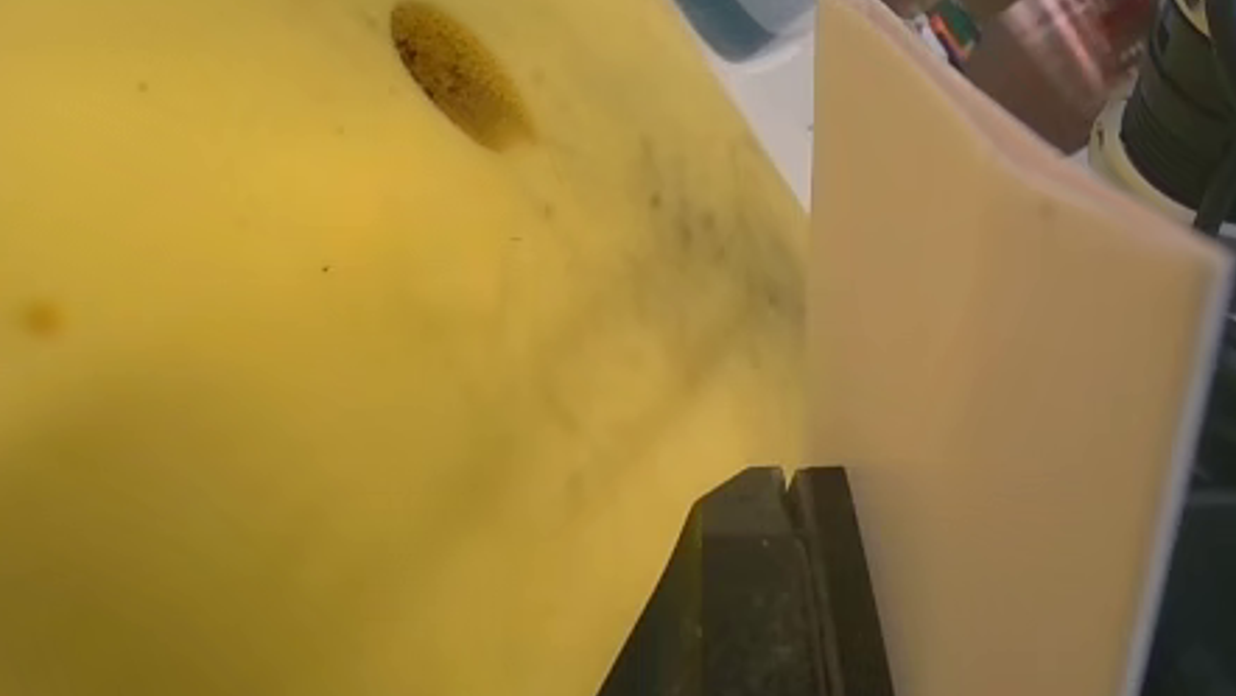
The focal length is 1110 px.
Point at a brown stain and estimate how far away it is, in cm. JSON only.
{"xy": [440, 51], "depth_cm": 25.0}
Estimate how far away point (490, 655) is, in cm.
18.3
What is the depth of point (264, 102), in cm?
19.8
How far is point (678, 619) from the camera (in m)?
0.069
